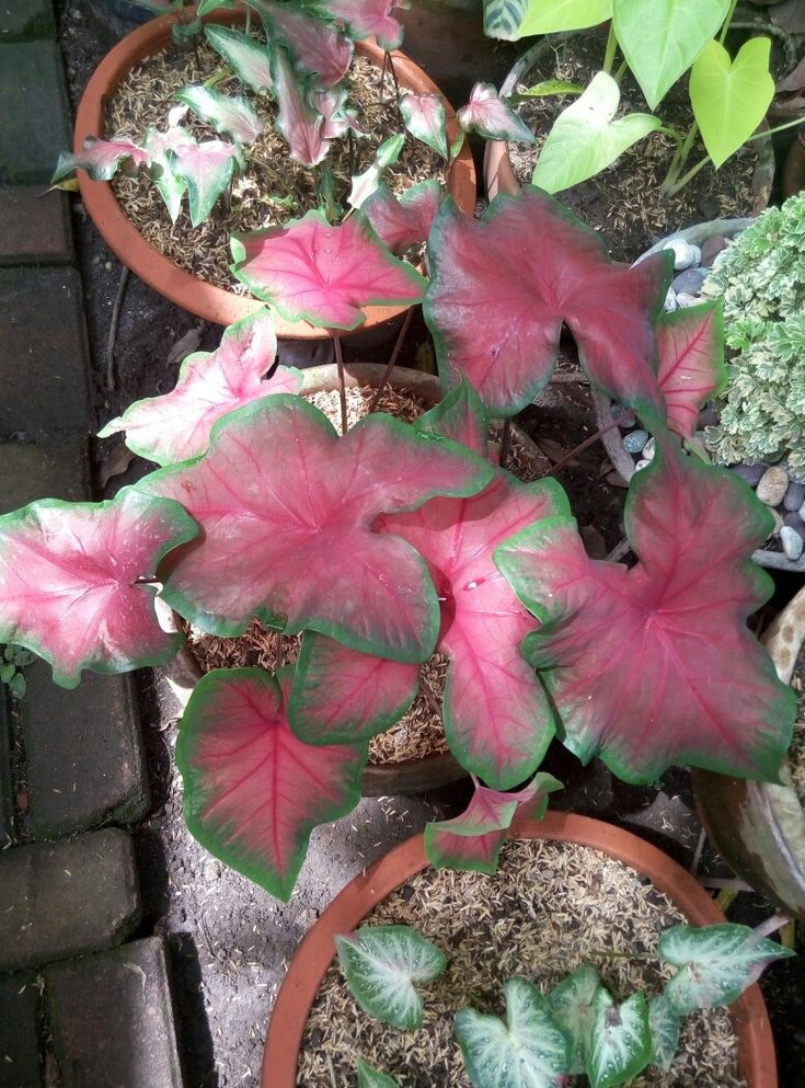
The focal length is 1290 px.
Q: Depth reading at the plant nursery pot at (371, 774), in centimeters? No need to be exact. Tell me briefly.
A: Maybe 76cm.
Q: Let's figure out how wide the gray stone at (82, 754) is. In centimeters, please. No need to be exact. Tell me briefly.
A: 10cm
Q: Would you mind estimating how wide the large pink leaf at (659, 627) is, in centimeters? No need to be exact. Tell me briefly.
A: It's about 16cm across.
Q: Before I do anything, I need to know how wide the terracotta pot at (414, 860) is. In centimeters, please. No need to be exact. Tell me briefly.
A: Something like 25cm.
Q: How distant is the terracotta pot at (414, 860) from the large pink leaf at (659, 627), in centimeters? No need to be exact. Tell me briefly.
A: That's roughly 22cm.
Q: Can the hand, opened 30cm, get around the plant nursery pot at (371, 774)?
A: Yes
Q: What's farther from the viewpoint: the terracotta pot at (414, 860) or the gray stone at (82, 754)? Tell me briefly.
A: The gray stone, I'd say.
